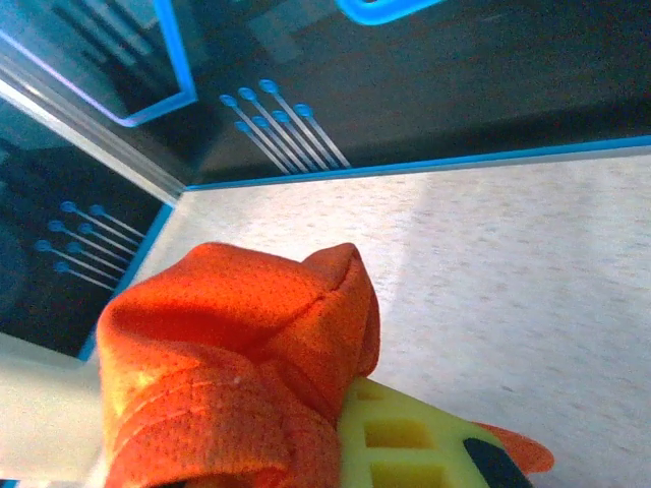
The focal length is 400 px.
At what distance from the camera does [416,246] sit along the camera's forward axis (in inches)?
13.98

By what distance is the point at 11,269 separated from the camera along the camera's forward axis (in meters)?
0.611

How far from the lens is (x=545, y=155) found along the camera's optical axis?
32.8 centimetres

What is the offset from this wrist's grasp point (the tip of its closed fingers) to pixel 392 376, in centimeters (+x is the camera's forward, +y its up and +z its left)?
(21.4, -6.5, -4.9)

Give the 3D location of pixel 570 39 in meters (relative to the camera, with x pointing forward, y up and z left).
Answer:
(0.257, 0.137, -0.159)

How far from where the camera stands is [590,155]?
0.303 m

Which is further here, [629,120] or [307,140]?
[307,140]

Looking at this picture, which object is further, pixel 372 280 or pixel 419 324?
pixel 372 280

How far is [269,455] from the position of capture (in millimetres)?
52

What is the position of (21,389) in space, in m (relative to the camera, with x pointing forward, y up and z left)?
(0.423, -0.152, 0.328)

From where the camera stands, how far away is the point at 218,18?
35.6 cm

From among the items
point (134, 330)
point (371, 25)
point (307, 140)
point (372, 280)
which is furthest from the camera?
point (307, 140)

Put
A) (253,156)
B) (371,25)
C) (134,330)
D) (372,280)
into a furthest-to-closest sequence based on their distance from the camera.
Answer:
(253,156) → (372,280) → (371,25) → (134,330)

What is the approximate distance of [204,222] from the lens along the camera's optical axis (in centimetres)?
61.8

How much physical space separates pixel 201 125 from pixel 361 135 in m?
0.236

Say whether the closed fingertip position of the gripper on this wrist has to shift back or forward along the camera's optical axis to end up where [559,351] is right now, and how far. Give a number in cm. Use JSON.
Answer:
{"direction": "forward", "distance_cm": 15.5}

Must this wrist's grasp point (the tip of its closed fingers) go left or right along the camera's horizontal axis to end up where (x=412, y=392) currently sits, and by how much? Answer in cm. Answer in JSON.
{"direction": "right", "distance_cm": 6.1}

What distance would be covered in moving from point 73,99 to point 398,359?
2.043 ft

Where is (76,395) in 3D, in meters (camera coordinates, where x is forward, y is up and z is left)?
(0.465, -0.175, 0.295)

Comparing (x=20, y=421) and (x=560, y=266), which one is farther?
(x=20, y=421)

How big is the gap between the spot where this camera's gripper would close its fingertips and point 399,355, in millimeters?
231

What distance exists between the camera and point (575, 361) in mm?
241

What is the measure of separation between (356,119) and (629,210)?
24.7 cm

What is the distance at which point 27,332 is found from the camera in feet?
2.070

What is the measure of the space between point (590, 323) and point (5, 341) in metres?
0.592

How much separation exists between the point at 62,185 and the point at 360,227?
536mm

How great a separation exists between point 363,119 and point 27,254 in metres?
0.574
